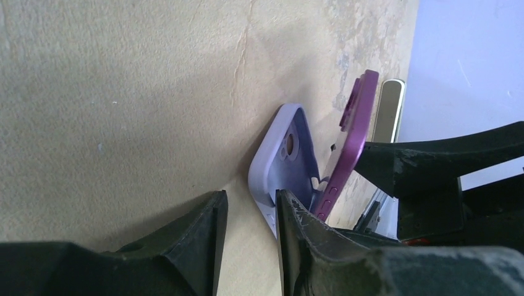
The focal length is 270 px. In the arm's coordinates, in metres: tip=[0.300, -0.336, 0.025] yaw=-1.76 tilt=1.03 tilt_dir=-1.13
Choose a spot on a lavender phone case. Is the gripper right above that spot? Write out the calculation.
Lavender phone case: pixel (284, 168)
Where the gripper would land: (230, 187)
Offset right in the picture ≈ 0.045 m
Offset up in the picture ≈ 0.000 m
Picture right, in the arm's axes = (cos(yaw), sin(yaw)) = (cos(-1.76), sin(-1.76)) = (-0.188, -0.982)
Picture up, in the arm's axes = (-sin(yaw), cos(yaw)) = (0.982, -0.188)
Move = offset right * picture right + offset up * picture up = 0.045 * (-0.188, -0.982) + 0.000 * (0.982, -0.188) = (-0.008, -0.044) m
Target = tip + move = (0.300, -0.336) + (-0.008, -0.044) = (0.292, -0.380) m
Length of the move = sqrt((-0.008)^2 + (-0.044)^2) = 0.045 m
Lined up (within 0.02 m)? 0.045 >= 0.02, so no
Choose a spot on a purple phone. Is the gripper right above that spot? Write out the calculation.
Purple phone: pixel (346, 149)
Where the gripper would land: (230, 187)
Offset right in the picture ≈ 0.010 m
Offset up in the picture ≈ 0.032 m
Picture right, in the arm's axes = (cos(yaw), sin(yaw)) = (cos(-1.76), sin(-1.76)) = (-0.188, -0.982)
Picture up, in the arm's axes = (-sin(yaw), cos(yaw)) = (0.982, -0.188)
Move = offset right * picture right + offset up * picture up = 0.010 * (-0.188, -0.982) + 0.032 * (0.982, -0.188) = (0.030, -0.016) m
Target = tip + move = (0.300, -0.336) + (0.030, -0.016) = (0.330, -0.352) m
Length of the move = sqrt(0.030^2 + (-0.016)^2) = 0.034 m
Lined up (within 0.02 m)? 0.034 >= 0.02, so no
